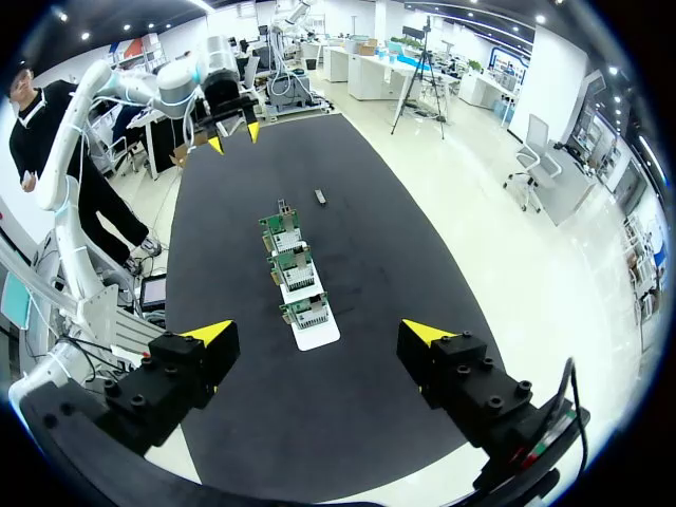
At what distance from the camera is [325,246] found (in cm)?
49.4

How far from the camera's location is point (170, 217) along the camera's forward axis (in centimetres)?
159.2

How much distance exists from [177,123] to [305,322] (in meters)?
2.463

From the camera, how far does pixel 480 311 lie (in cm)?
39.0

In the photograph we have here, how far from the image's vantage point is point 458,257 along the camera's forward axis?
1325mm

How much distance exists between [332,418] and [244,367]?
0.186 m

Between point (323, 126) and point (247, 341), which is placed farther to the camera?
point (323, 126)

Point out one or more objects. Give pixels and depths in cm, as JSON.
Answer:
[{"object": "boards", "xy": [296, 279], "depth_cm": 38.1}]

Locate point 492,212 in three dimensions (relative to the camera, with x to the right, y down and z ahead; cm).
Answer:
(147.0, -29.2, 154.1)

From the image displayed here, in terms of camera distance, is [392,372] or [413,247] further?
[413,247]

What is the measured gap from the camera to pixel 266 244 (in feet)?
1.323

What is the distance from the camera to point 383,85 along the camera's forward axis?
2.654 metres

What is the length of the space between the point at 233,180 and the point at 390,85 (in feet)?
10.980

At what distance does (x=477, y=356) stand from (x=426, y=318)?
0.366 metres

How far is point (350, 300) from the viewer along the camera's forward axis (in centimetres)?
42.5

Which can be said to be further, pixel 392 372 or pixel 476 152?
pixel 476 152

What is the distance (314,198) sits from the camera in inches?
22.71

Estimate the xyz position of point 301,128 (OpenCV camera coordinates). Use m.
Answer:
(-0.093, -0.464, 0.791)
